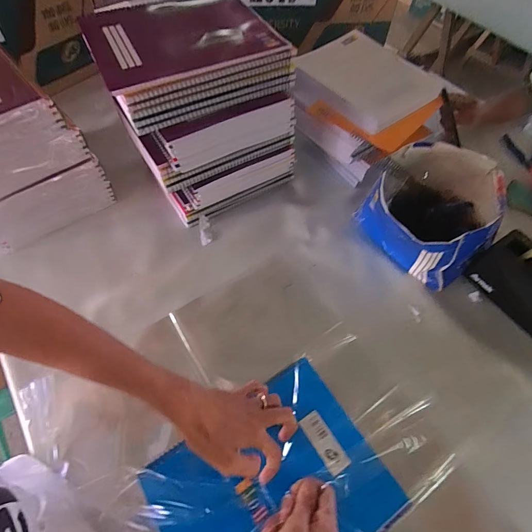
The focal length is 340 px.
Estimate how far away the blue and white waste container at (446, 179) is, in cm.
61.6
